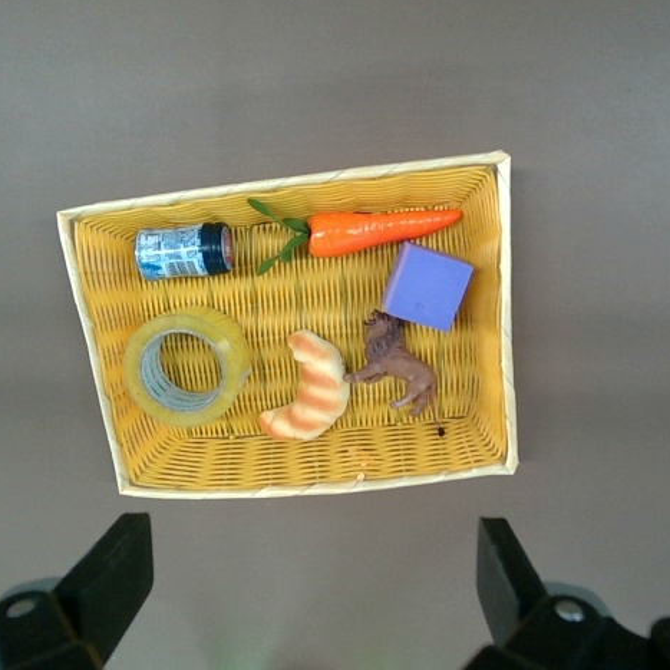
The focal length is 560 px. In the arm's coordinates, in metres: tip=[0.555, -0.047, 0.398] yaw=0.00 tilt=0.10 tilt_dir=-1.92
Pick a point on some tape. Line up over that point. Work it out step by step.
Tape: pixel (175, 405)
Going straight down, the gripper lands at: (355, 303)
Gap right in the image: about -0.174 m
Gap up in the image: about -0.093 m
Image right, in the arm's axes = (cos(yaw), sin(yaw)) = (cos(0.00), sin(0.00)) = (1.000, 0.000)
Image up, in the arm's axes = (-sin(yaw), cos(yaw)) = (0.000, 1.000)
Move = gap right * image right + gap up * image up = -0.174 * (1.000, 0.000) + (-0.093) * (0.000, 1.000) = (-0.174, -0.093) m
New position = tip + move = (0.555, -0.047) + (-0.174, -0.093) = (0.381, -0.140) m
Distance to move = sqrt((-0.174)^2 + (-0.093)^2) = 0.197 m
Lined up before the move (within 0.02 m)? 0.197 >= 0.02, so no
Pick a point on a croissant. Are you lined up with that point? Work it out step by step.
Croissant: pixel (322, 396)
Going straight down, the gripper lands at: (355, 303)
Gap right in the image: about -0.033 m
Gap up in the image: about -0.087 m
Image right, in the arm's axes = (cos(yaw), sin(yaw)) = (cos(0.00), sin(0.00)) = (1.000, 0.000)
Image up, in the arm's axes = (-sin(yaw), cos(yaw)) = (0.000, 1.000)
Move = gap right * image right + gap up * image up = -0.033 * (1.000, 0.000) + (-0.087) * (0.000, 1.000) = (-0.033, -0.087) m
New position = tip + move = (0.555, -0.047) + (-0.033, -0.087) = (0.522, -0.134) m
Distance to move = sqrt((-0.033)^2 + (-0.087)^2) = 0.093 m
Lined up (within 0.02 m)? 0.093 >= 0.02, so no
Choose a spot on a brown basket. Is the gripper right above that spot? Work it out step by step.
Brown basket: pixel (376, 448)
Going straight down, the gripper lands at: (355, 303)
Gap right in the image: about 0.020 m
Gap up in the image: about -0.145 m
Image right, in the arm's axes = (cos(yaw), sin(yaw)) = (cos(0.00), sin(0.00)) = (1.000, 0.000)
Image up, in the arm's axes = (-sin(yaw), cos(yaw)) = (0.000, 1.000)
Move = gap right * image right + gap up * image up = 0.020 * (1.000, 0.000) + (-0.145) * (0.000, 1.000) = (0.020, -0.145) m
New position = tip + move = (0.555, -0.047) + (0.020, -0.145) = (0.575, -0.192) m
Distance to move = sqrt(0.020^2 + (-0.145)^2) = 0.146 m
Lined up (within 0.02 m)? 0.146 >= 0.02, so no
